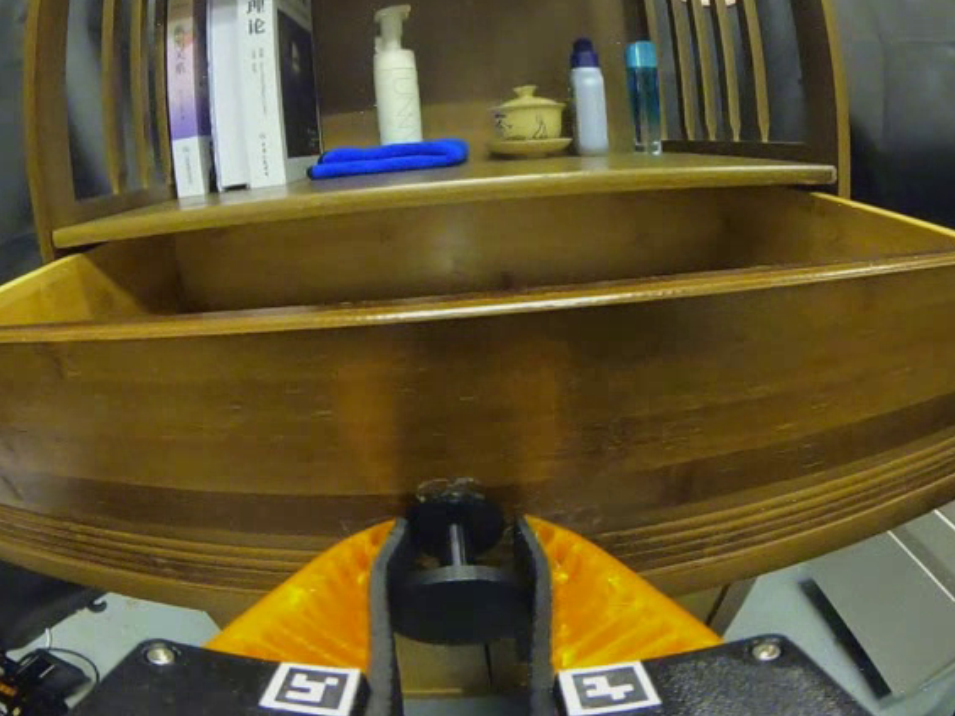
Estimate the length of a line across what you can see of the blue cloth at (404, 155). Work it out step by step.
Actual span ≈ 14.0 cm
Edges: (312, 165), (467, 149)
Apparent span = √((467 − 312)² + (165 − 149)²) = 156 px
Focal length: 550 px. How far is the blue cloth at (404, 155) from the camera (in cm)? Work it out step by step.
Depth = focal length × actual span / apparent span = 550 × 14.0 / 156 = 49.4 cm
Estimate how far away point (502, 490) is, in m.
0.144
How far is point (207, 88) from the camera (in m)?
0.447
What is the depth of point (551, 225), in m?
0.402
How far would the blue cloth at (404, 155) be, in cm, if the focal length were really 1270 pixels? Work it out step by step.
Depth = focal length × actual span / apparent span = 1270 × 14.0 / 156 = 114.0 cm
